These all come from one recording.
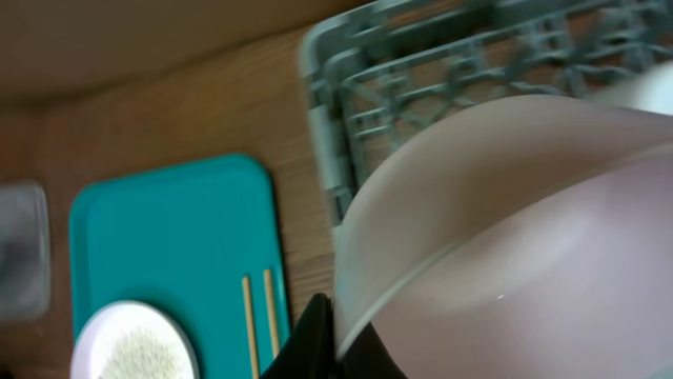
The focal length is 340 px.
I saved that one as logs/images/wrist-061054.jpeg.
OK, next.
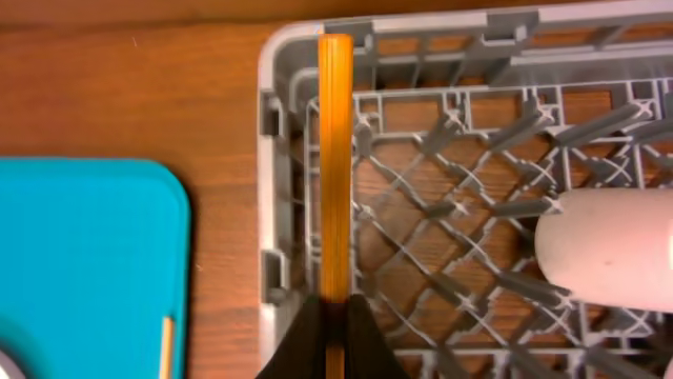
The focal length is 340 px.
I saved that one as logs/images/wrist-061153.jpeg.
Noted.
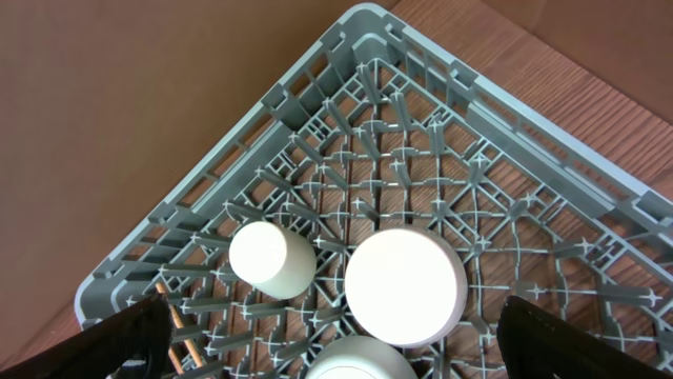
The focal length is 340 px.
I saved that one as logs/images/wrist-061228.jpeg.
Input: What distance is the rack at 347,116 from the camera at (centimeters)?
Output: 43.5 cm
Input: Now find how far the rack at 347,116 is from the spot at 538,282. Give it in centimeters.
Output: 28.0 cm
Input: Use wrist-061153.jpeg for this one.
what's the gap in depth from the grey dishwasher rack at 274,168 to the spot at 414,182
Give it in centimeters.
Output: 8.0 cm
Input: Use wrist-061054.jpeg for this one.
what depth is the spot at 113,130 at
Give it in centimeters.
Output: 46.8 cm
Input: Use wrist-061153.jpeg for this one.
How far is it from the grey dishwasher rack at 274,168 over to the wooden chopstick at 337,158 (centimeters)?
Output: 13.5 cm
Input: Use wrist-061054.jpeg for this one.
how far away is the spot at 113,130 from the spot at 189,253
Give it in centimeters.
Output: 21.3 cm
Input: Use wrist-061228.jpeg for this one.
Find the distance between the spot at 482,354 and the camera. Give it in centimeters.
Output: 33.2 cm
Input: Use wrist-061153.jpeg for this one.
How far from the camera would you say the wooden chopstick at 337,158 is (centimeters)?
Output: 7.2 cm
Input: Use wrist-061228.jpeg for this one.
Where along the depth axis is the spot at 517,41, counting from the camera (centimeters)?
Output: 40.1 cm
